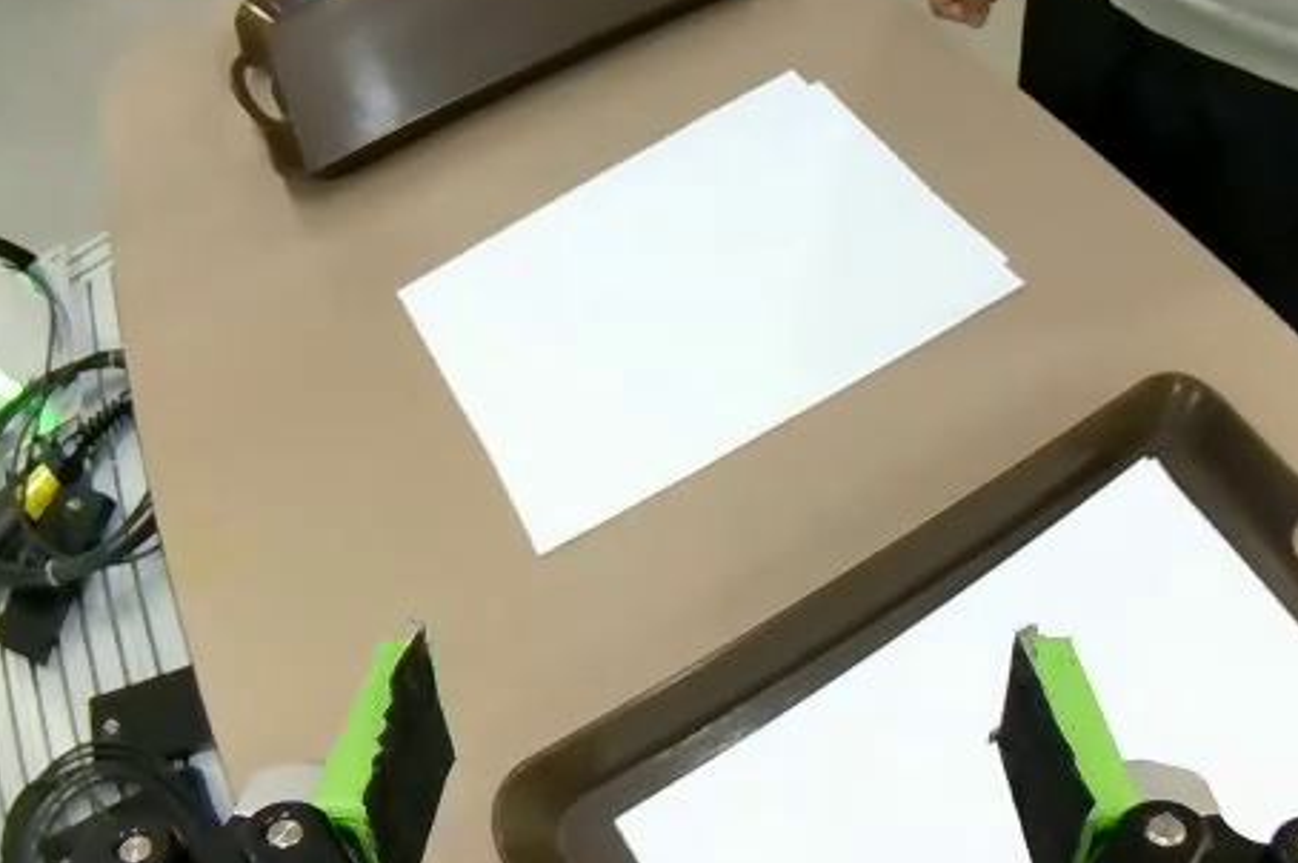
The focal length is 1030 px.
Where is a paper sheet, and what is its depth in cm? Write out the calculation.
Pixel: (756, 264)
Endpoints: (472, 421), (914, 175)
Apparent size = sqrt((914 - 472)**2 + (421 - 175)**2) = 506 px
True size ~ 29.4 cm
Depth = focal length * true size / apparent size = 1030 * 29.4 / 506 = 59.8 cm
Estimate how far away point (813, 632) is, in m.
0.441
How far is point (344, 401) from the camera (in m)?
0.571
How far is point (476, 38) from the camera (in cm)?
74.4
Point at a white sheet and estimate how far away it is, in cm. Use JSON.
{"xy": [844, 852], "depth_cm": 39.2}
